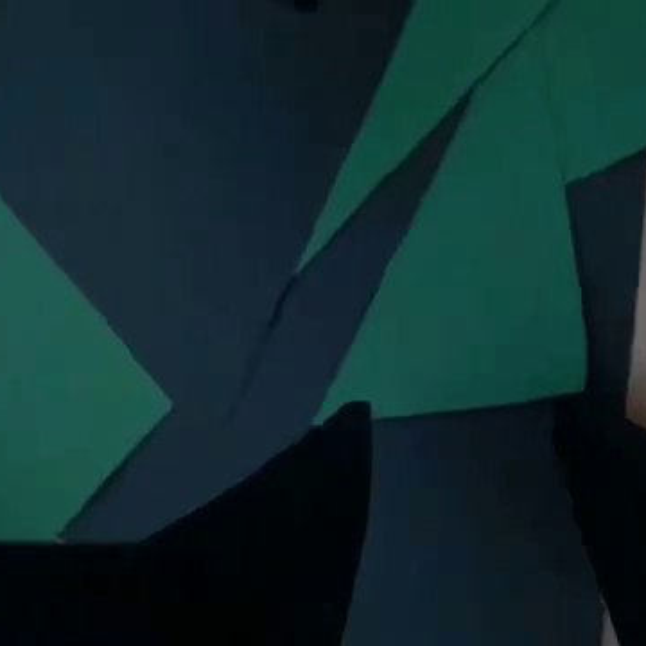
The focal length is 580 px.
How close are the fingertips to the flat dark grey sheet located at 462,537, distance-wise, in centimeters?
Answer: About 3.2 cm straight-line.
